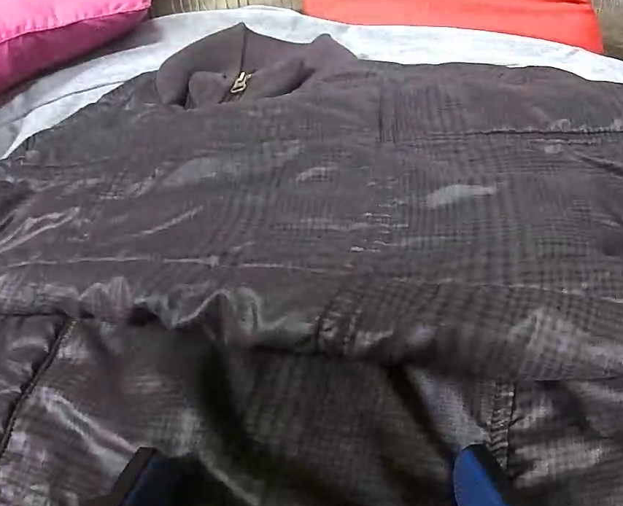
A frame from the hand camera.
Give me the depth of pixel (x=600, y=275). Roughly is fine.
It's roughly 12 centimeters from the lens.
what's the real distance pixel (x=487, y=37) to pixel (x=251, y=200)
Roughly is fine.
Around 34 centimeters.
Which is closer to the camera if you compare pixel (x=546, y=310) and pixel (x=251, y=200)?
The nearer one is pixel (x=546, y=310).
